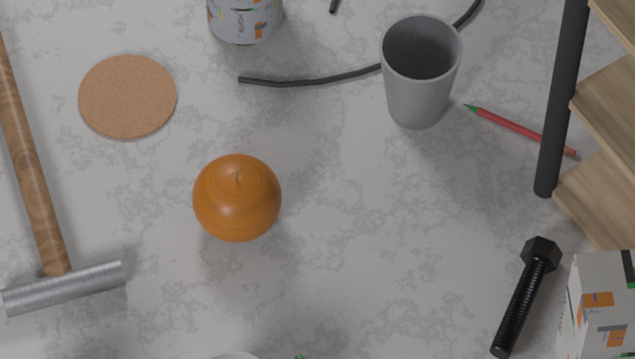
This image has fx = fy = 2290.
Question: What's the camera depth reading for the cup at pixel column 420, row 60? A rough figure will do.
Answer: about 216 centimetres

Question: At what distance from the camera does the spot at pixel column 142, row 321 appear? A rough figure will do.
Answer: about 205 centimetres

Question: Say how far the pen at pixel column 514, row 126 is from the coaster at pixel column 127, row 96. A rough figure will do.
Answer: about 37 centimetres

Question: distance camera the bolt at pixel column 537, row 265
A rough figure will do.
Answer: about 206 centimetres

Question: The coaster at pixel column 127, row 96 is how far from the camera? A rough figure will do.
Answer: about 217 centimetres

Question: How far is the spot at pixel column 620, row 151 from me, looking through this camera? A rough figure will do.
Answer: about 195 centimetres

